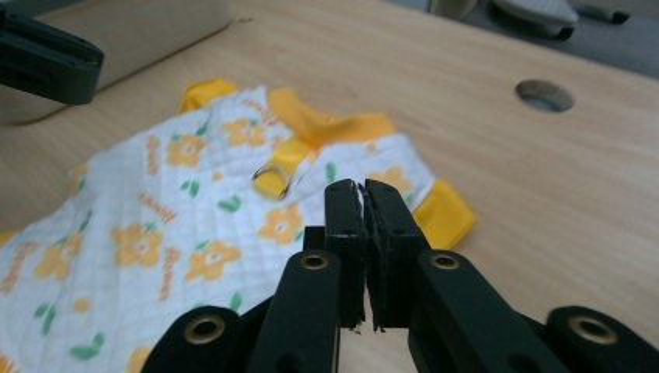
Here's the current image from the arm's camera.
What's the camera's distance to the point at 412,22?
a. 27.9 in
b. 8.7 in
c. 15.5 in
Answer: c
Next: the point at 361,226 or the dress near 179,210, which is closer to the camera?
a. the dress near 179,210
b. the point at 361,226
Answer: b
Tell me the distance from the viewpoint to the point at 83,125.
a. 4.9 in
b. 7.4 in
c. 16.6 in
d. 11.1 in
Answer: d
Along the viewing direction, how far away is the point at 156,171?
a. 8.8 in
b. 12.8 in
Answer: a
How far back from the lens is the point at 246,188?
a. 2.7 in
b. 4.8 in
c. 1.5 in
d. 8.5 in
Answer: d
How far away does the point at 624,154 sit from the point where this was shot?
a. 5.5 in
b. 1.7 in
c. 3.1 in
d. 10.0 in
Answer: d
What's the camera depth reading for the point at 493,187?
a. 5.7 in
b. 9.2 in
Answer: b
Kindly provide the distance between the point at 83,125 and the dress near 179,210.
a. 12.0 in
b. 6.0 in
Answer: b
